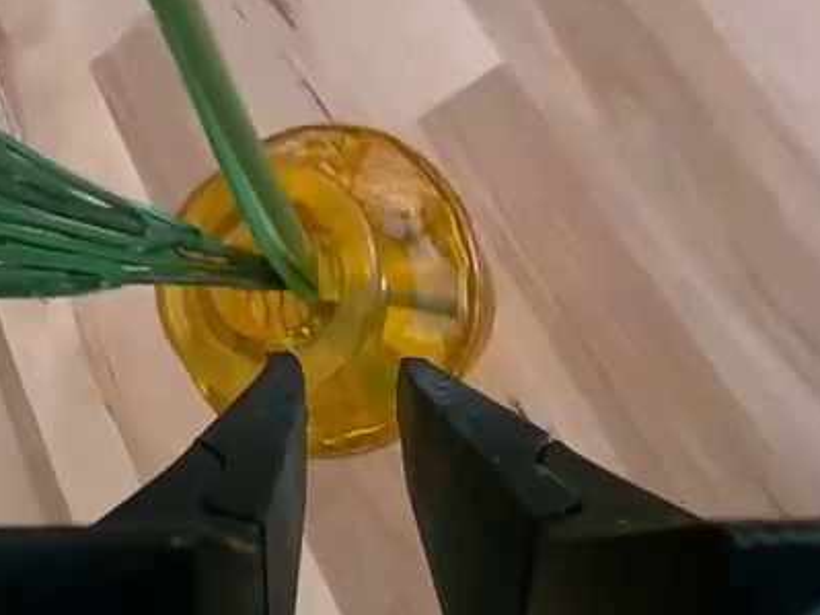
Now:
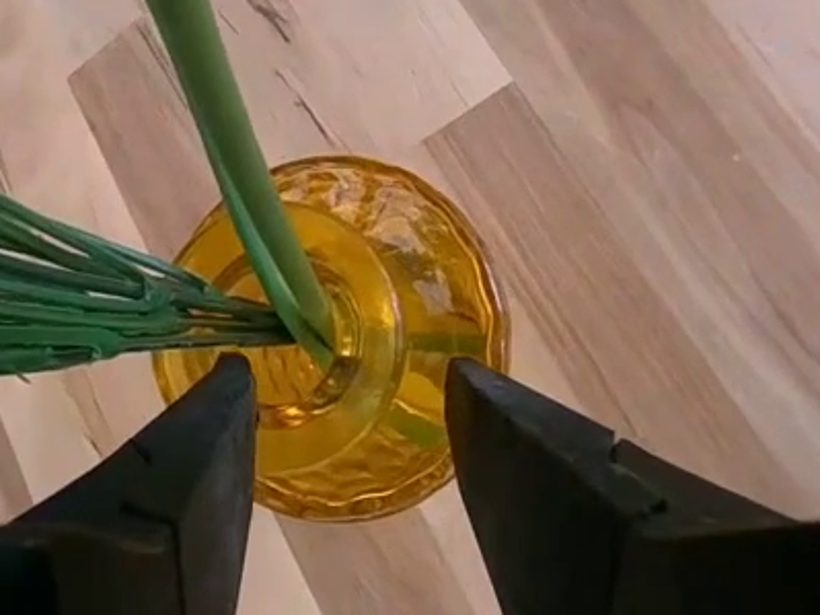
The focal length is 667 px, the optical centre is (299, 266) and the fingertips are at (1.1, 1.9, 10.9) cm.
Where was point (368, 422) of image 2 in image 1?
[352, 360]
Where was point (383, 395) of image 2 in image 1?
[365, 338]
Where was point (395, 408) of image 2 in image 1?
[377, 348]
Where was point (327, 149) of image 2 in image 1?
[324, 121]
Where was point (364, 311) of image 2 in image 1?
[347, 260]
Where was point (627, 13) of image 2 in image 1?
out of view
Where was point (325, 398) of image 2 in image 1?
[312, 335]
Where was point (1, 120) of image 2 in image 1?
[26, 103]
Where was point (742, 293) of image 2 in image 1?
[718, 259]
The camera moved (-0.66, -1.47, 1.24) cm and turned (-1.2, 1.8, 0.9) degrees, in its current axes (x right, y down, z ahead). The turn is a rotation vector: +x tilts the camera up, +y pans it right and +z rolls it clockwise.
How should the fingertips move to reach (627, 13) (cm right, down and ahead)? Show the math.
Same point in image 1: out of view, so can't triangulate
Depth by eye ≈ 18.6 cm
Right of the camera = (x - centre x) · depth / focal length = (627 - 299) · 18.6 / 667 = 9.1 cm
Down from the camera = (y - centre y) · depth / focal length = (13 - 266) · 18.6 / 667 = -7.1 cm
Offset = (right, down, depth) - fingertips = (9.1, -7.1, 18.6) - (1.1, 1.9, 10.9) = (8.0, -9.0, 7.7) cm
Between the fingers? no
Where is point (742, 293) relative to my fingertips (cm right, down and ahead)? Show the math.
Same point in image 1: (718, 259)
Lens distortion: small
With the camera's turn undone = (718, 259) rotated by (1.2, -1.8, -0.9) degrees = (689, 239)
Parallax in y = 239 - 293 = -54 px
Pixels from centre = 239 - 266 = -27 px
Depth = (focal length · move down - pixels from centre · move ahead) / parallax = (667 · (-1.47) - (-27) · 1.24) / (-54) = (-980.49 - (-33.48)) / (-54) = -947.01 / (-54) = 17.5 cm
Right of the camera ≈ 11.8 cm
Down from the camera ≈ 0.7 cm
Offset = (right, down, depth) - fingertips = (11.8, 0.7, 17.5) - (1.1, 1.9, 10.9) = (10.7, -1.2, 6.6) cm
Between the fingers? no
